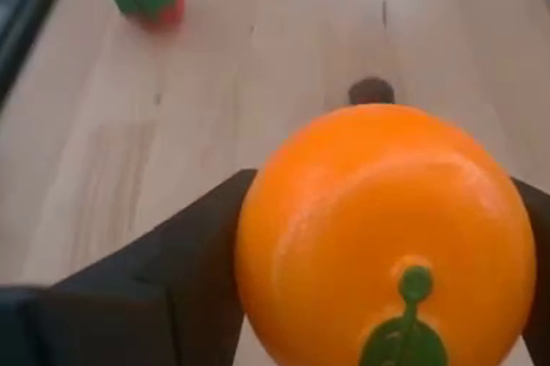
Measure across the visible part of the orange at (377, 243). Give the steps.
True size ≈ 4.7 cm
Edges: (236, 243), (531, 243)
Apparent size = 531 − 236 = 295 px
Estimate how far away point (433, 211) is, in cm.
6.7
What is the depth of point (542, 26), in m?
0.297
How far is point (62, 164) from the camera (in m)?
0.242
